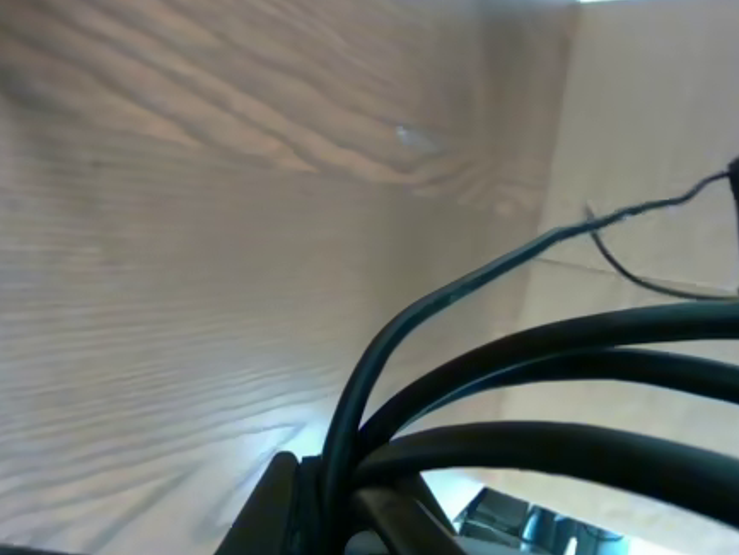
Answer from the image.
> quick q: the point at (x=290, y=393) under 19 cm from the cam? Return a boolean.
false
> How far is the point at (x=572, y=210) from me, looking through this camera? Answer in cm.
I'd say 89.6 cm.
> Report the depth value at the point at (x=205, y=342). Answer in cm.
It's 30.6 cm away.
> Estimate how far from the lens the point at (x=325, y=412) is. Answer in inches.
The depth is 17.1 in.
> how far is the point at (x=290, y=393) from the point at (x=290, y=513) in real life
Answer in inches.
Looks like 12.9 in.
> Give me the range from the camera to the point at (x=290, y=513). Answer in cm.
Roughly 6.8 cm.
